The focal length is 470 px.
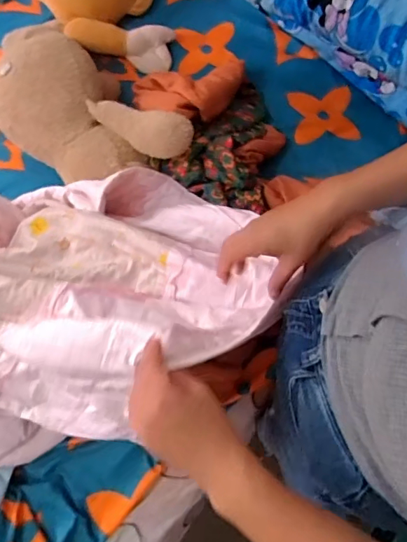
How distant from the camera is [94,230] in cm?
77.0

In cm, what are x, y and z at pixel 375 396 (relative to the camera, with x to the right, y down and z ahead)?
(10.6, 7.1, 30.4)

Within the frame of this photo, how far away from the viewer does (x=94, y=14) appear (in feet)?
3.305

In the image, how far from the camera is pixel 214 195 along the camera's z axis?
33.00 inches

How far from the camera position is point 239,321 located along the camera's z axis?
61.5 cm

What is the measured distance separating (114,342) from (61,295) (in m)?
0.135

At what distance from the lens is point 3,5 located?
1040mm

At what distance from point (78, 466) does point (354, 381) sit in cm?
59.6

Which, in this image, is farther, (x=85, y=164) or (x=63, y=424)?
(x=85, y=164)

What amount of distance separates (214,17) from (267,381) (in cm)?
80.4

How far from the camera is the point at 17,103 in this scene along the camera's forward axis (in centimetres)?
88.2

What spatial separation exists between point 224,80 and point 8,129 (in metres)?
0.439

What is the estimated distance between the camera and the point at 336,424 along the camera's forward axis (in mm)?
470

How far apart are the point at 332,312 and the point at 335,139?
0.628 metres

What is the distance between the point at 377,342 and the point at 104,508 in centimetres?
68.3

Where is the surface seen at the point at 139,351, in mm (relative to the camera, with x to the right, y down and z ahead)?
(-65, 75, 527)

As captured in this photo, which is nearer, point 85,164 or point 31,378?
point 31,378

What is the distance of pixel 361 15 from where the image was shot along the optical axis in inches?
30.22

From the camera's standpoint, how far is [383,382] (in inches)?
11.80

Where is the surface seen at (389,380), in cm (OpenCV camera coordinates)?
(11.2, 6.1, 29.6)
